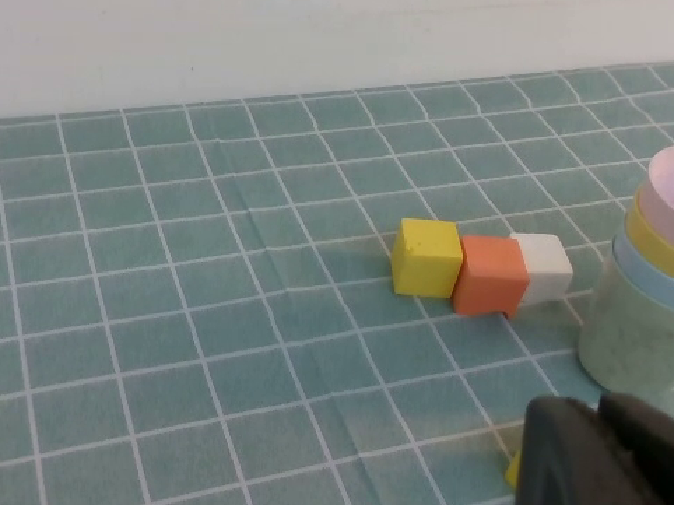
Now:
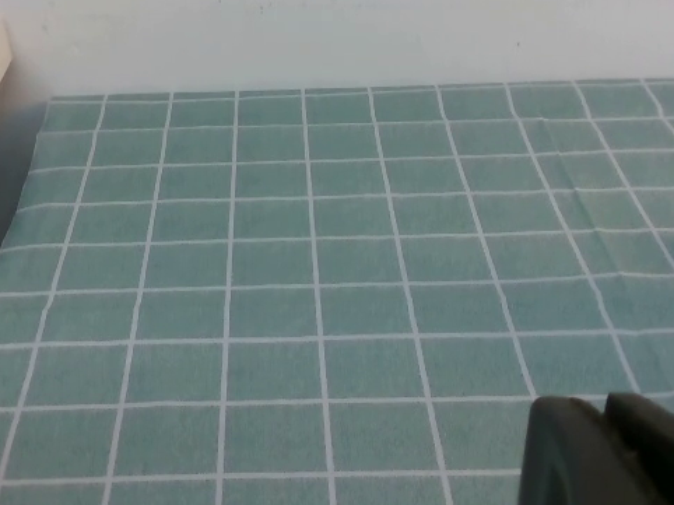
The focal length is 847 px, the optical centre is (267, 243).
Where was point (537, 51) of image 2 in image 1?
[209, 74]
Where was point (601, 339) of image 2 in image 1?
[274, 353]
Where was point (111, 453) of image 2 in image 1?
out of view
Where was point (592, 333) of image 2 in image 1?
[266, 349]
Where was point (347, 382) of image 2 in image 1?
[57, 433]
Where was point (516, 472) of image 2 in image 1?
[213, 491]
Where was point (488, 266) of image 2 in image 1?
[179, 295]
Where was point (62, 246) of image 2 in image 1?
out of view
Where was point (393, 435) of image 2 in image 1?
[103, 478]
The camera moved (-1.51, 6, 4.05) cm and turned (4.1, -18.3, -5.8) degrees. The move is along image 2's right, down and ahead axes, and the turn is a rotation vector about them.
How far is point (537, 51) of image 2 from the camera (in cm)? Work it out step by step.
Match in image 1: (209, 74)
Lens distortion: small
Corrected for the turn = (209, 74) rotated by (-4.1, 18.3, 5.8) degrees = (498, 141)
Shift in y = 141 − 51 = 90 px
Pixels from centre = 141 − 243 = -102 px
Depth = (focal length × move down − pixels from centre × move ahead) ÷ shift = (847 × 6 − (-102) × 4.05) ÷ 90 = (5082 − (-413.1)) ÷ 90 = 5495.1 ÷ 90 = 61.1 cm
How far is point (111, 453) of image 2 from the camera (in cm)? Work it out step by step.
Match in image 1: out of view, so can't triangulate
Depth ≈ 37.8 cm
